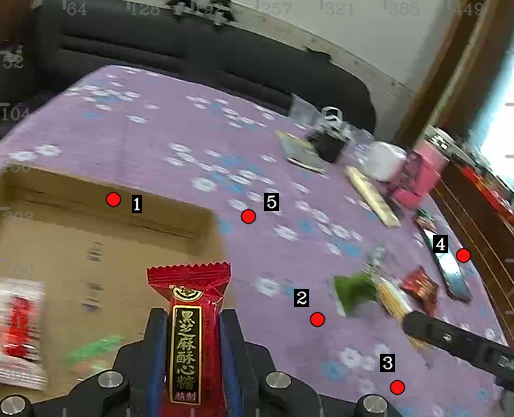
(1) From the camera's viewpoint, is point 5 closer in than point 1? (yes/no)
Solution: No.
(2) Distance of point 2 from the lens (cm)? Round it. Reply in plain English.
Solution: Roughly 30 centimeters.
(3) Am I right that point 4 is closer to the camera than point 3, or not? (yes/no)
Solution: No.
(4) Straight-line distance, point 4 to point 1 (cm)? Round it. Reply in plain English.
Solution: Straight line: 68 centimeters.
